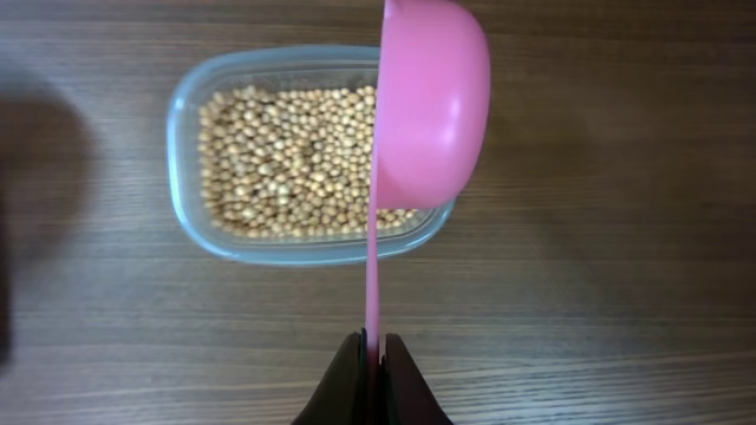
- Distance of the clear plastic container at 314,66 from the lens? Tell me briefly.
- Looks like 218 millimetres.
